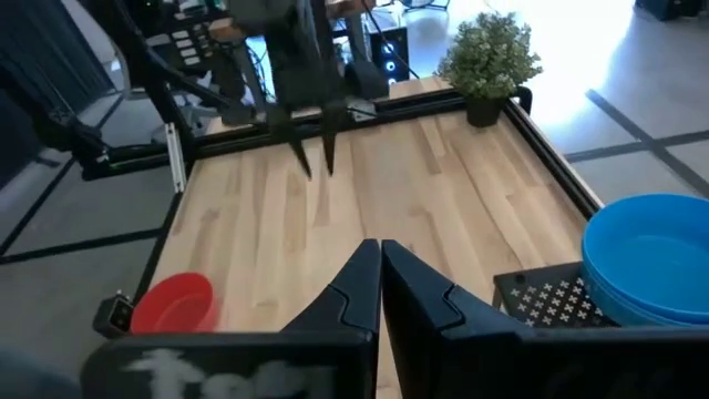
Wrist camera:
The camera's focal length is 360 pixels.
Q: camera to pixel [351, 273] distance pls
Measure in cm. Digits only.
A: 8.2
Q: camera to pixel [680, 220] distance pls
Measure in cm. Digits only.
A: 32.5
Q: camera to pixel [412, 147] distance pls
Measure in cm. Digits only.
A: 76.0
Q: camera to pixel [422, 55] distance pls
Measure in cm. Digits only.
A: 280.0
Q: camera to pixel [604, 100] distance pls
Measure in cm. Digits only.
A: 221.0
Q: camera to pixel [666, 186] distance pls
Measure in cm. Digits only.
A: 164.5
